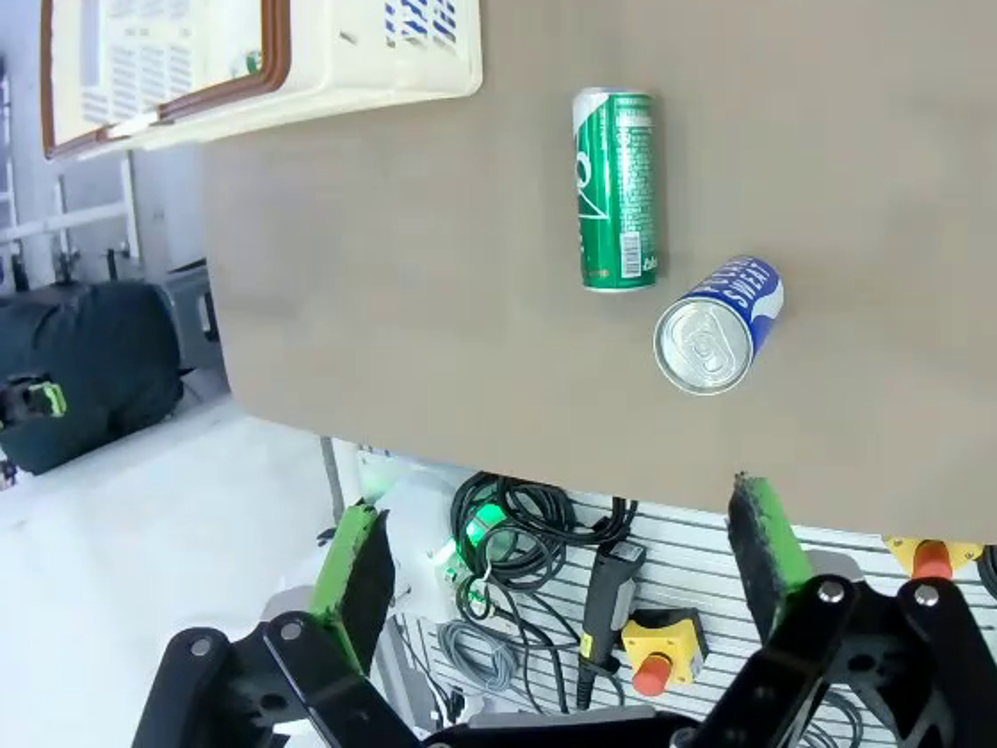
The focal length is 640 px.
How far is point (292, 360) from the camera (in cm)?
54.7
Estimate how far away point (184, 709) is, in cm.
7.4
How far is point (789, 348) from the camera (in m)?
0.42
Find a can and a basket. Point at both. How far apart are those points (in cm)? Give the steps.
Can: at (611, 116), depth ~ 37.5 cm
Basket: at (207, 16), depth ~ 49.8 cm
Difference in the image plane ~ 41.8 cm
Depth difference = 49.8 - 37.5 = 12.3 cm
Total distance = sqrt(difference in the image plane**2 + depth difference**2) = sqrt(41.8**2 + 12.3**2) = 43.6 cm
